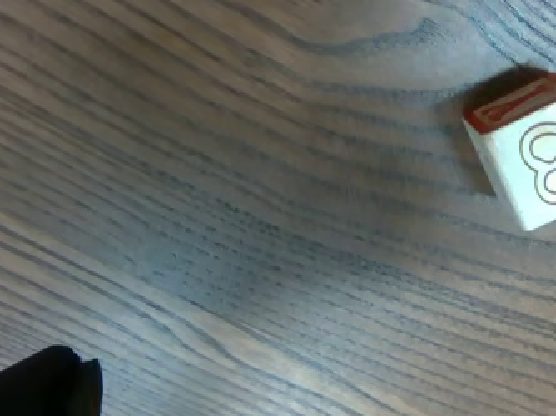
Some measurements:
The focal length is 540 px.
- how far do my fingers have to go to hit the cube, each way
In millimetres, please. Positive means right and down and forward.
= [49, -25, 60]
